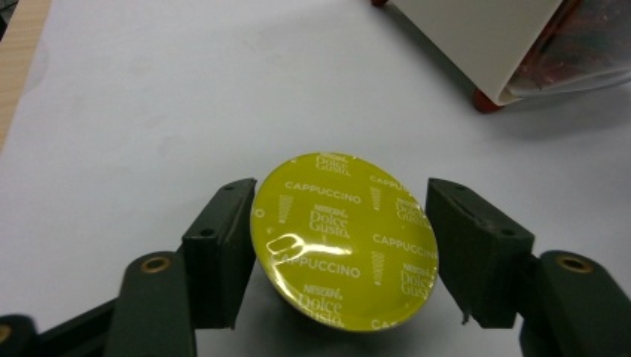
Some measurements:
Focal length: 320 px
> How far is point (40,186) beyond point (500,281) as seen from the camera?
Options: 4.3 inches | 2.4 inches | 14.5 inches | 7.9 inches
2.4 inches
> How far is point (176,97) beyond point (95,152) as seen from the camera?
1.0 inches
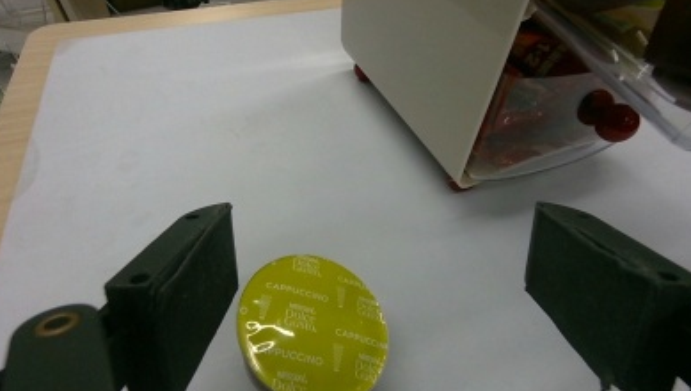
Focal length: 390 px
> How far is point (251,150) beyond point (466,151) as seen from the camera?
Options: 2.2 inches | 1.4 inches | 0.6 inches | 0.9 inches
2.2 inches
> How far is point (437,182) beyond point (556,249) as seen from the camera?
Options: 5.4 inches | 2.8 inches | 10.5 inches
5.4 inches
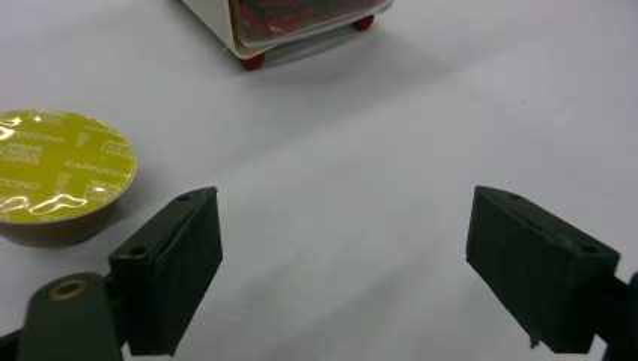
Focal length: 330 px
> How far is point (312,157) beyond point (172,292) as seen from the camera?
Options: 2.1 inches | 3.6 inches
3.6 inches
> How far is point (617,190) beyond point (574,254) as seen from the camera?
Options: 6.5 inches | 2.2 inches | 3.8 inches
3.8 inches
